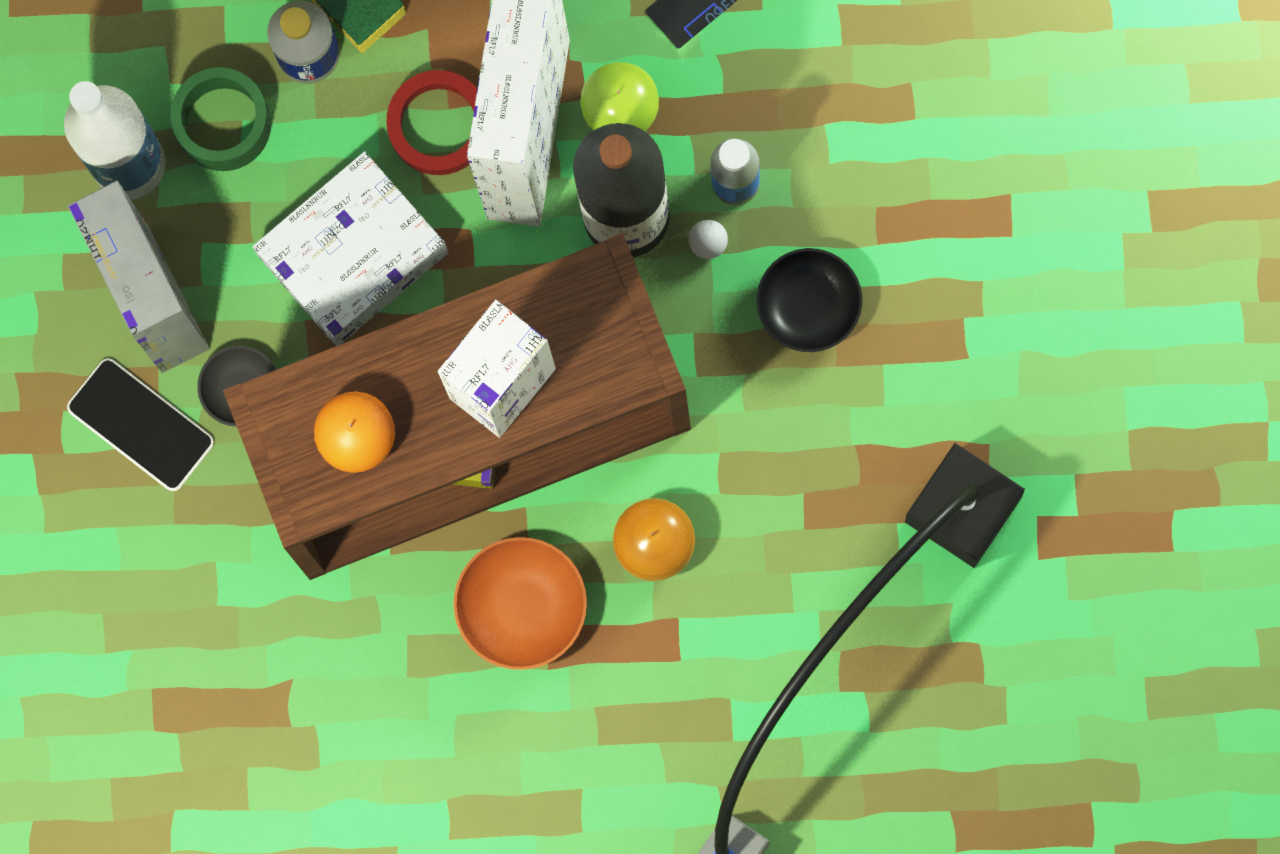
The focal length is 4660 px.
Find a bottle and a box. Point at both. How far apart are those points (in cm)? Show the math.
Bottle: pixel (303, 42), depth: about 467.6 cm
Box: pixel (350, 249), depth: about 469.8 cm
Offset across the image: about 21.2 cm
Depth offset = 469.8 - 467.6 = 2.2 cm
Straight-line distance = sqrt(offset across the image^2 + depth offset^2) = sqrt(21.2^2 + 2.2^2) = 21.3 cm
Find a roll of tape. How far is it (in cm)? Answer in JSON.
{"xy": [400, 107], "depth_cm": 475.2}
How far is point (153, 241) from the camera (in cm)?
468.8
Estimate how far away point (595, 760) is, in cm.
466.5
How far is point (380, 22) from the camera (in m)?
4.75
